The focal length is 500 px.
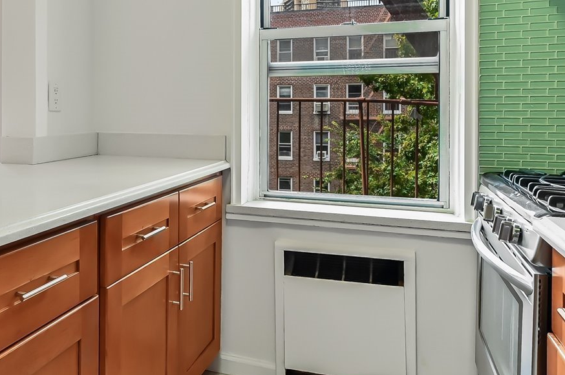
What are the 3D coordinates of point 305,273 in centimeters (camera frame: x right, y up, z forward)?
(7, -33, 218)

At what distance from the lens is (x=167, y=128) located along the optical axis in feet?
7.38

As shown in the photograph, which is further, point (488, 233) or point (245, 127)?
point (245, 127)

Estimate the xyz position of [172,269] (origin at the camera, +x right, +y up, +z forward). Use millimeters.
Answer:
(-378, -267, 1697)

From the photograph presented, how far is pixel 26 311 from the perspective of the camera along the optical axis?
3.31ft

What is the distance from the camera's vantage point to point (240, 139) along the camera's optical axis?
7.10 ft

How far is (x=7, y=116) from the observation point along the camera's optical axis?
1.92 m

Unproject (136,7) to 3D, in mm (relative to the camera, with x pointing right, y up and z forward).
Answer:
(-689, 845, 2194)

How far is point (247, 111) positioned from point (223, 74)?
199 millimetres

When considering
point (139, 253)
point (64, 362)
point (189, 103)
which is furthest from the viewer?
point (189, 103)

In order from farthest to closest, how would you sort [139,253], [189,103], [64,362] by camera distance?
[189,103]
[139,253]
[64,362]

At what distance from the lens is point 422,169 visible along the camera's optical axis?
92.0 inches

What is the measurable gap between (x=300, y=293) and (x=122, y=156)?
0.97 meters

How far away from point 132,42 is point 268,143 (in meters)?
0.80

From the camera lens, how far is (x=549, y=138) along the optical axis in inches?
77.5

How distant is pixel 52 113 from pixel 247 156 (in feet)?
2.86

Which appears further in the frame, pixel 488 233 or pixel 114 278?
pixel 488 233

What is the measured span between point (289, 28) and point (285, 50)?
0.11 metres

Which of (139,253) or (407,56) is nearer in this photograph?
(139,253)

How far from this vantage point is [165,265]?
163 cm

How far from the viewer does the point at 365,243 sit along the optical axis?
7.02 ft

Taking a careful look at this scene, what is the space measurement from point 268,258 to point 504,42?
1.23m

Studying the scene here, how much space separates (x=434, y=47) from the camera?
221 centimetres
